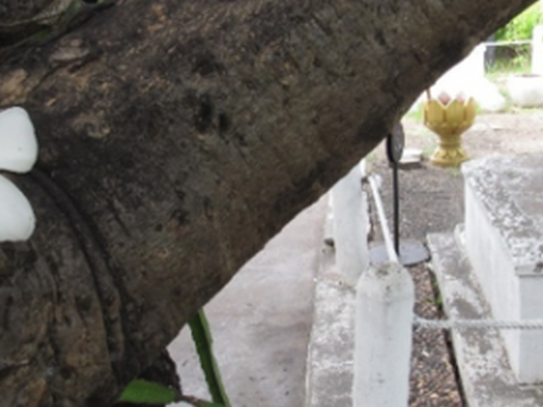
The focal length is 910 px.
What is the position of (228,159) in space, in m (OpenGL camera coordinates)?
(-0.04, 0.04, -0.86)

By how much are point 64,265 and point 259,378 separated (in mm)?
3414

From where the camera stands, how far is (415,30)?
2.93ft

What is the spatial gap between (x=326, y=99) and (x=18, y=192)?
1.02ft

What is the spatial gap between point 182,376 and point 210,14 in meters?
3.44

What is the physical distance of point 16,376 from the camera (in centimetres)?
77

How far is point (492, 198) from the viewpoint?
3.93 metres

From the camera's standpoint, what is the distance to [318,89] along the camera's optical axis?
0.88 metres

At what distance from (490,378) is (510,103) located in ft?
22.6

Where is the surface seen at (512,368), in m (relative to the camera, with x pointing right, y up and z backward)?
(0.90, -0.61, -3.32)

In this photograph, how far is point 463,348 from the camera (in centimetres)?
355

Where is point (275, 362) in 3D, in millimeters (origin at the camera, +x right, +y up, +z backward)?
(20, -758, -4286)

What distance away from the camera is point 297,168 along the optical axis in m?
0.91

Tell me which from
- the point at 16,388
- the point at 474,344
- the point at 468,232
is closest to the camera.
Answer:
the point at 16,388

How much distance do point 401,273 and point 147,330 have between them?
177 cm

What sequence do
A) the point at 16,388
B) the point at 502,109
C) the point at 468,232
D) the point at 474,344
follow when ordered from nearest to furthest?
the point at 16,388
the point at 474,344
the point at 468,232
the point at 502,109

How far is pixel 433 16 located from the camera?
2.93 ft

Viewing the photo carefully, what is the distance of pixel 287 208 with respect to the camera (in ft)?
3.07

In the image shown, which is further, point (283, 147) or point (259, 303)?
point (259, 303)

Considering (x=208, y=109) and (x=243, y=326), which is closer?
(x=208, y=109)

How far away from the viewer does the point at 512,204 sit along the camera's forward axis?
3831mm

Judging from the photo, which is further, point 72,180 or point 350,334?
point 350,334

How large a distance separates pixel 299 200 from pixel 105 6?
274 millimetres
